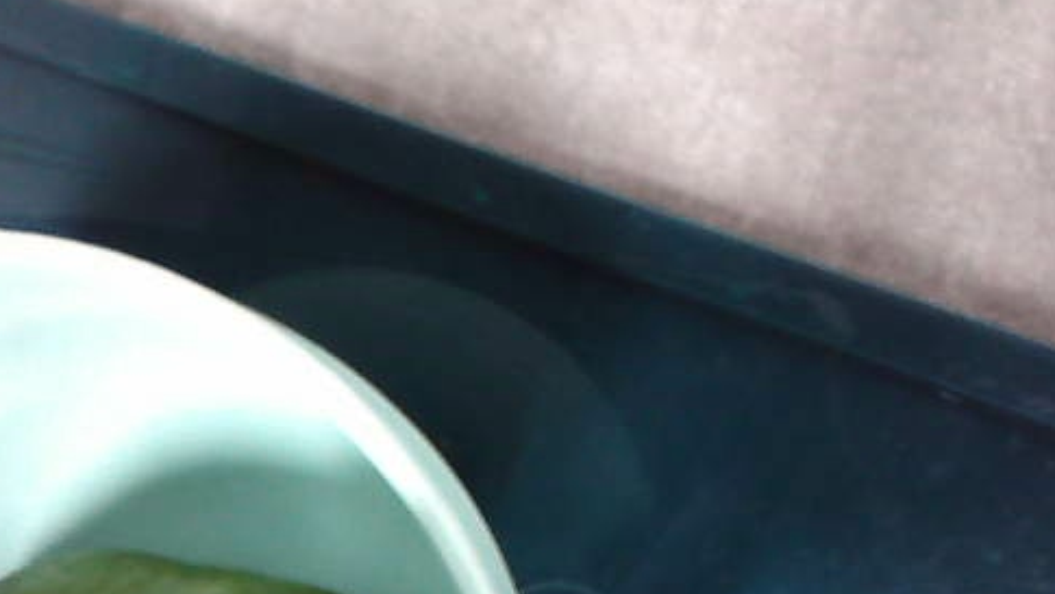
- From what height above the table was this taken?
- It's 14.2 cm up.
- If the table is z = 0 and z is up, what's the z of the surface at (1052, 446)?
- Its height is 0.0 cm.
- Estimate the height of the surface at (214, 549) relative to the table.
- It's 1.5 cm up.
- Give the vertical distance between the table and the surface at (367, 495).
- It's 1.9 cm up.
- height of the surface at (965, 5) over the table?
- Its height is 0.0 cm.
